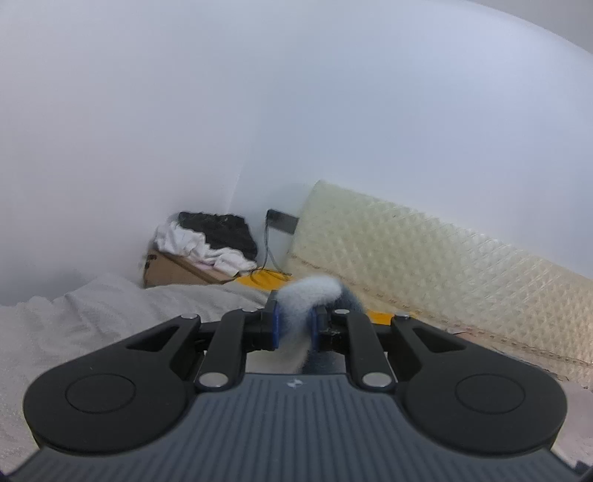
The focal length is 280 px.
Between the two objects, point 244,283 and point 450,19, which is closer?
point 244,283

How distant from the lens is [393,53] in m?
1.22

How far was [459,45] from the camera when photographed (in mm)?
1070

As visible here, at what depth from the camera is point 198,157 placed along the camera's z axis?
4.011 ft

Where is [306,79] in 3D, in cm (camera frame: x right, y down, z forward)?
(5.0, -87.4, 141.6)

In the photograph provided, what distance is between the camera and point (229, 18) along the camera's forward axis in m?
1.02

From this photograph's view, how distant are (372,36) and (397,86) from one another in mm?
387

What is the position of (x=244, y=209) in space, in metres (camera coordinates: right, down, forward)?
(-0.289, -0.126, 1.498)

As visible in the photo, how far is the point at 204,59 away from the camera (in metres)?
1.02

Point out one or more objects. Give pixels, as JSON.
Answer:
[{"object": "fleecy garment", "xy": [307, 292]}]

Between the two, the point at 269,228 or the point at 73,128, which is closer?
the point at 73,128

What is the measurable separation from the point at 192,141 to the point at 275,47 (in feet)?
2.55

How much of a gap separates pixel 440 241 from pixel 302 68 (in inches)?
47.78

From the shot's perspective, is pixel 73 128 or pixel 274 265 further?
pixel 274 265

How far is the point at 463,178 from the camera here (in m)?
1.08

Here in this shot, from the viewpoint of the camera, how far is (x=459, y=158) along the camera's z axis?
1.09 m

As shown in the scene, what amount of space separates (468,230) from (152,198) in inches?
52.24

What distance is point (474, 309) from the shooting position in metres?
0.90
